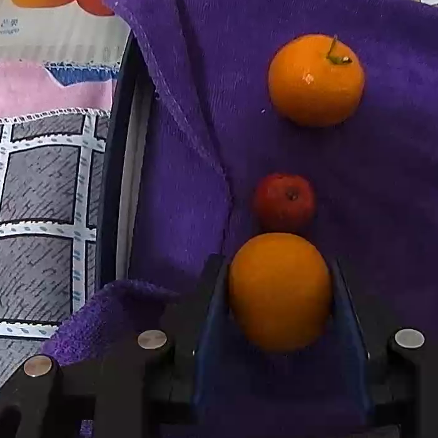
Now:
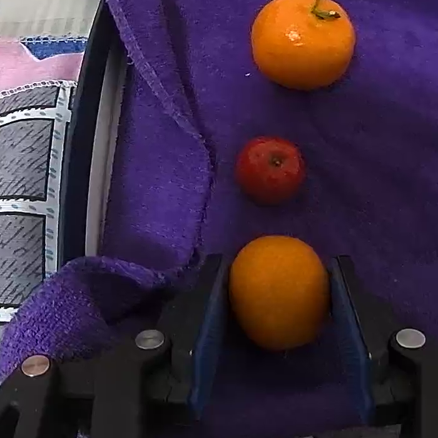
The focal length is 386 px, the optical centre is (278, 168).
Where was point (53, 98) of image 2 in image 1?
[79, 125]
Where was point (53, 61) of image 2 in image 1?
[77, 88]
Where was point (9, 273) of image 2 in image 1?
[37, 292]
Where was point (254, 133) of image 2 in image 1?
[271, 168]
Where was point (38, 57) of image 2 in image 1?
[62, 83]
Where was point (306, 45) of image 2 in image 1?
[320, 87]
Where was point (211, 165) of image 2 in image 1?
[230, 196]
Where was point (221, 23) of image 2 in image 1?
[238, 60]
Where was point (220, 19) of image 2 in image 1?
[237, 56]
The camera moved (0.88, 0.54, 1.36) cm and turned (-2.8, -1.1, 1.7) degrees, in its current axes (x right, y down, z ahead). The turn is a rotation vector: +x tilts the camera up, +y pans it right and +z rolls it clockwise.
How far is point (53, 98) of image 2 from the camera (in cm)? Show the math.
Match in image 1: (79, 125)
Lens distortion: too large to triangulate
Estimated depth: about 13.7 cm
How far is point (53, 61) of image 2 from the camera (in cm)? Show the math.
Match in image 1: (77, 88)
Lens distortion: too large to triangulate
Estimated depth: about 14.7 cm
